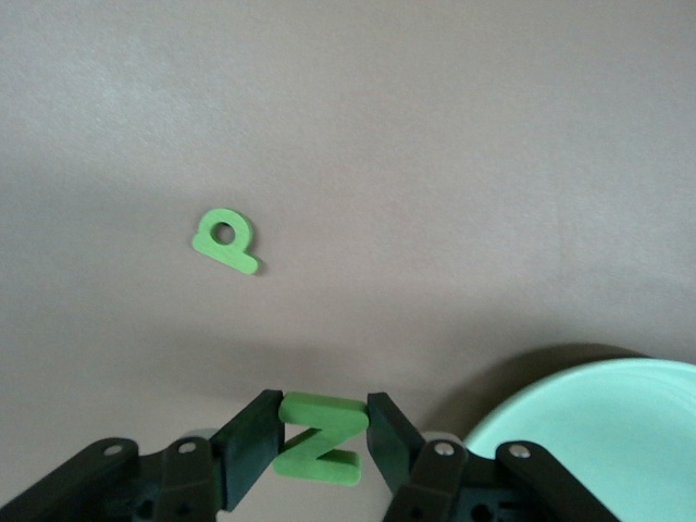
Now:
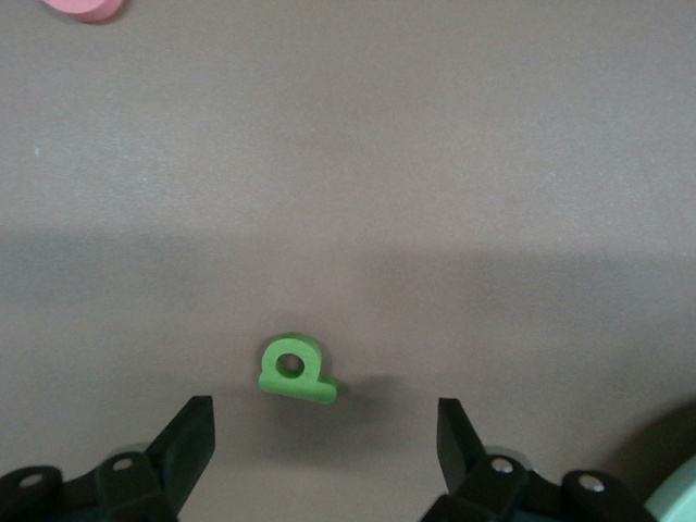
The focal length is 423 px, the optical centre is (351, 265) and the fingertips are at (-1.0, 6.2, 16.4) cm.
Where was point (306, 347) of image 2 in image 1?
[240, 220]
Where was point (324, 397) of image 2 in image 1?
[245, 267]
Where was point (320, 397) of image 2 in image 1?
[242, 266]
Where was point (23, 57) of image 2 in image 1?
out of view
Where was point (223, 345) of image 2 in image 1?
[169, 203]
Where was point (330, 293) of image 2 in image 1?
[272, 182]
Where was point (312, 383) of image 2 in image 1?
[238, 253]
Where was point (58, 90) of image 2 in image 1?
out of view
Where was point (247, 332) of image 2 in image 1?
[194, 198]
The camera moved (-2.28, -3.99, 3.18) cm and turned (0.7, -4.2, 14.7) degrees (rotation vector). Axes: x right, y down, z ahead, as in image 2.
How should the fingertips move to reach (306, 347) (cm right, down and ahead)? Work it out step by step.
Same point in image 1: (240, 220)
Lens distortion: small
With the camera's turn undone = (240, 220) rotated by (-0.7, 4.2, -14.7) degrees = (265, 251)
Parallax in y = 251 - 347 = -96 px
Pixels from centre = 251 - 265 = -14 px
Depth = (focal length · move down - pixels from centre · move ahead) / parallax = (423 · (-3.99) - (-14) · 3.18) / (-96) = (-1687.77 - (-44.52)) / (-96) = -1643.25 / (-96) = 17.1 cm
Right of the camera = (x - centre x) · depth / focal length = (306 - 351) · 17.1 / 423 = -1.8 cm
Down from the camera = (y - centre y) · depth / focal length = (347 - 265) · 17.1 / 423 = 3.3 cm
From the fingertips = (right, down, depth) - fingertips = (-1.8, 3.3, 17.1) - (-1.0, 6.2, 16.4) = (-0.8, -2.9, 0.7) cm
Between the fingers? no
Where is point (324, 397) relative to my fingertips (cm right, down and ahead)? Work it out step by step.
Same point in image 1: (245, 267)
Lens distortion: small
With the camera's turn undone = (245, 267) rotated by (-0.7, 4.2, -14.7) degrees = (282, 295)
Parallax in y = 295 - 397 = -102 px
Pixels from centre = 295 - 265 = 30 px
Depth = (focal length · move down - pixels from centre · move ahead) / parallax = (423 · (-3.99) - 30 · 3.18) / (-102) = (-1687.77 - 95.4) / (-102) = -1783.17 / (-102) = 17.5 cm
Right of the camera = (x - centre x) · depth / focal length = (324 - 351) · 17.5 / 423 = -1.1 cm
Down from the camera = (y - centre y) · depth / focal length = (397 - 265) · 17.5 / 423 = 5.5 cm
From the fingertips = (right, down, depth) - fingertips = (-1.1, 5.5, 17.5) - (-1.0, 6.2, 16.4) = (-0.1, -0.7, 1.1) cm
Between the fingers? maybe
